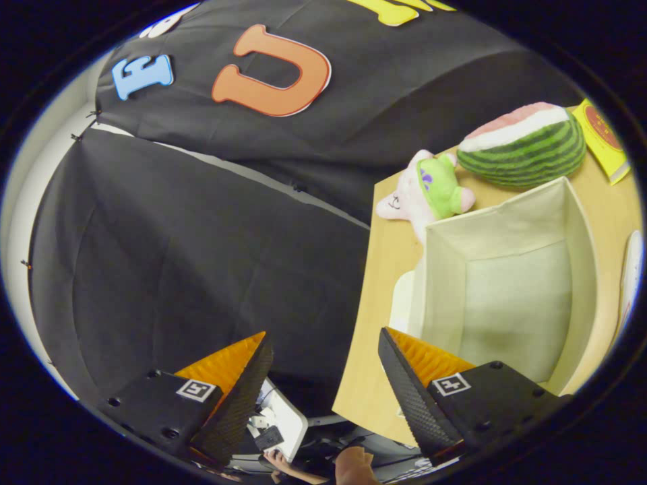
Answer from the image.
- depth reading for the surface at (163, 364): 0.54 m.
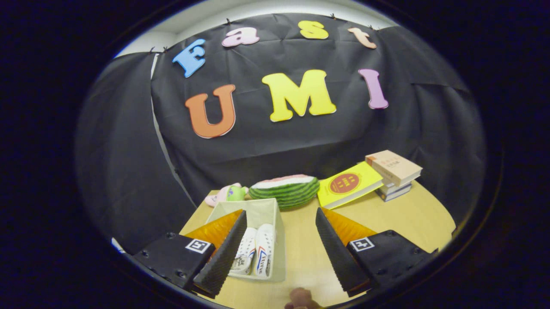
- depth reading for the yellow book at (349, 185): 0.49 m.
